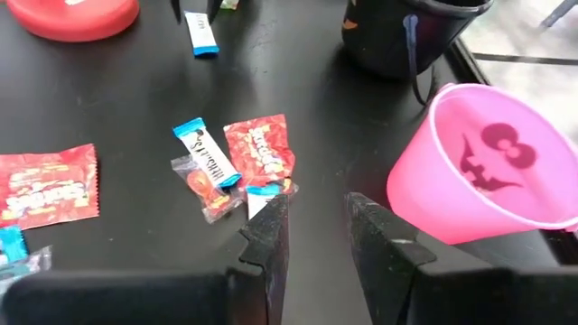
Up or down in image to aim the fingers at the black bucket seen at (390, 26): up
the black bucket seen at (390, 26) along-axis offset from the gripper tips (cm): 29.5
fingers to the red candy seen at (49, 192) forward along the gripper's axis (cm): 14.3
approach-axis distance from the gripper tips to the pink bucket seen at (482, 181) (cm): 21.8
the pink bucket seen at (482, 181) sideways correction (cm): right: 21.8
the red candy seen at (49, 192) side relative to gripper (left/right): left
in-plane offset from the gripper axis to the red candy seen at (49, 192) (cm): left: 22.9 and down: 6.5
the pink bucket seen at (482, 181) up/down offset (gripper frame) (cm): down: 8.7
